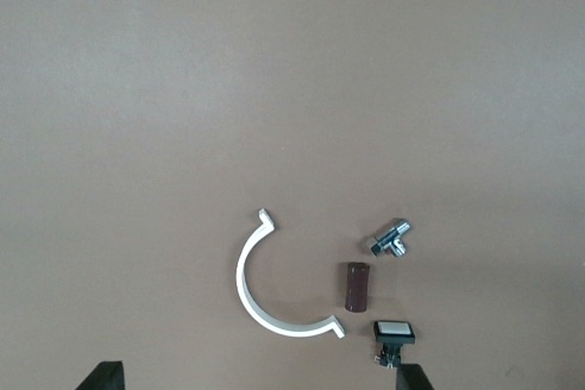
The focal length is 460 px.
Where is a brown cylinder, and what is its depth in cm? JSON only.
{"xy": [358, 270], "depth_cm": 59.0}
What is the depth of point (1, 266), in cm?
62.9
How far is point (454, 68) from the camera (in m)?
0.563
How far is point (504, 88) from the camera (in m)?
0.566
